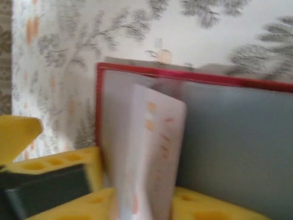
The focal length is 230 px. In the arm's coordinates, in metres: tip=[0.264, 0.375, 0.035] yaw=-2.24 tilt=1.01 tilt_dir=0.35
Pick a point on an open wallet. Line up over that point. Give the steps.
Open wallet: at (244, 146)
Going straight down, the gripper lands at: (154, 194)
Error right in the image ≈ 0.033 m
Error up in the image ≈ 0.022 m
Image right, in the arm's axes = (cos(yaw), sin(yaw)) = (cos(-2.24), sin(-2.24)) = (-0.620, -0.784)
Image up, in the arm's axes = (-sin(yaw), cos(yaw)) = (0.784, -0.620)
Move = error right × image right + error up × image up = 0.033 × (-0.620, -0.784) + 0.022 × (0.784, -0.620) = (-0.003, -0.040) m
Goal = tip + move = (0.264, 0.375) + (-0.003, -0.040) = (0.261, 0.335) m
Distance to move = √((-0.003)² + (-0.040)²) = 0.040 m
Lined up to begin with (within 0.02 m)? 0.040 ≥ 0.02, so no
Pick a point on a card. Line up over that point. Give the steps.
Card: at (153, 146)
Going straight down, the gripper lands at: (154, 194)
Error right in the image ≈ -0.003 m
Error up in the image ≈ 0.020 m
Image right, in the arm's axes = (cos(yaw), sin(yaw)) = (cos(-2.24), sin(-2.24)) = (-0.620, -0.784)
Image up, in the arm's axes = (-sin(yaw), cos(yaw)) = (0.784, -0.620)
Move = error right × image right + error up × image up = -0.003 × (-0.620, -0.784) + 0.020 × (0.784, -0.620) = (0.018, -0.010) m
Goal = tip + move = (0.264, 0.375) + (0.018, -0.010) = (0.282, 0.365) m
Distance to move = √(0.018² + (-0.010)²) = 0.021 m
Lined up to begin with (within 0.02 m)? 0.021 ≥ 0.02, so no
